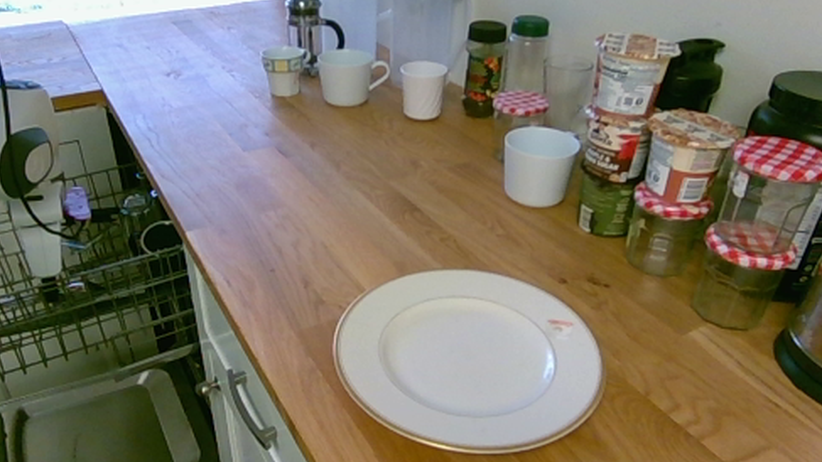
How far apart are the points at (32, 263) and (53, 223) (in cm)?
6.2
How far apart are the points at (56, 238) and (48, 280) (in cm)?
14.2
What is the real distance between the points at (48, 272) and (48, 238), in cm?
5.1
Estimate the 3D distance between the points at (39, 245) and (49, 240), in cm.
1.4
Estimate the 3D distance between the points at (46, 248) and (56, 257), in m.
0.018
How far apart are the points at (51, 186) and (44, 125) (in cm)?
8.9
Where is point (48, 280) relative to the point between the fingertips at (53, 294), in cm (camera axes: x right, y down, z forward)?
0.7, -2.4, -3.0
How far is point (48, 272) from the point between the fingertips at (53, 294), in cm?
14.4
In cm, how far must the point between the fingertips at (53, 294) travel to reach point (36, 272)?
14.7
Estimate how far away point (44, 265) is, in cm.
90.4
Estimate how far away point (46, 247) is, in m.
0.896
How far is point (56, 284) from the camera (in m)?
1.019
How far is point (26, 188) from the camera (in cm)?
81.9
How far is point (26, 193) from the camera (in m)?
0.827
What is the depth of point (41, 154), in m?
0.838
